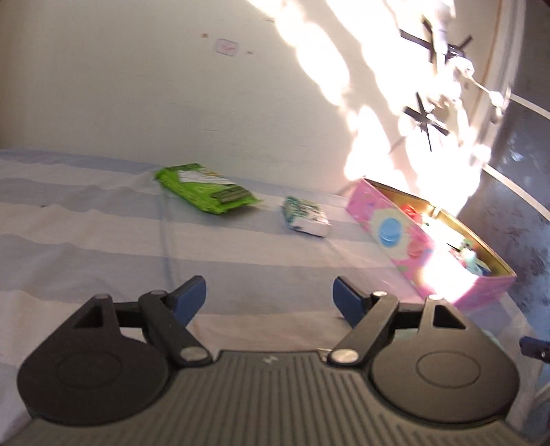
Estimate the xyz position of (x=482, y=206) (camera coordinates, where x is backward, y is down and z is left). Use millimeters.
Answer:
(-614, -50, -687)

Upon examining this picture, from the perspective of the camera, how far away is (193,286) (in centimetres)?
11.5

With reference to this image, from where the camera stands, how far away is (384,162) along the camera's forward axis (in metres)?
0.571

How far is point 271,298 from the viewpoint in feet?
0.725

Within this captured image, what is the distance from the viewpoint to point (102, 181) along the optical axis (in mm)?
287

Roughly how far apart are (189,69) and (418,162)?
1.993ft

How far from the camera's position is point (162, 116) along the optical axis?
0.360 meters

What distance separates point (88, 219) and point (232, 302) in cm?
17.1

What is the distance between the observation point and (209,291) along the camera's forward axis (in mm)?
204

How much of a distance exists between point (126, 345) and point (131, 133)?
0.390 metres

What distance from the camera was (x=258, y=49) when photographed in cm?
34.6

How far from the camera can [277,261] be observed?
271 mm

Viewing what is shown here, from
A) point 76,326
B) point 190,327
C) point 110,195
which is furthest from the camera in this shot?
point 110,195

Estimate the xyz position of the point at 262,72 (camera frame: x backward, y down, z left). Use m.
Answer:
(-0.373, -0.246, 0.011)

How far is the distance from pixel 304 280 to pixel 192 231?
12.9 cm

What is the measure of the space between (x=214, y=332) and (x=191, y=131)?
0.330 meters

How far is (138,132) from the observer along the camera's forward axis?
1.176ft

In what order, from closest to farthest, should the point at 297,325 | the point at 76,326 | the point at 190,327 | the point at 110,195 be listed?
1. the point at 76,326
2. the point at 190,327
3. the point at 297,325
4. the point at 110,195

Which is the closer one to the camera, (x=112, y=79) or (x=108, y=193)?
(x=108, y=193)

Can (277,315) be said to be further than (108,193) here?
No

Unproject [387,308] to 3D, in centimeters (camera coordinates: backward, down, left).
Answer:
(-8.5, 3.2, -4.4)

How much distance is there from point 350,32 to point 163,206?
0.440 metres
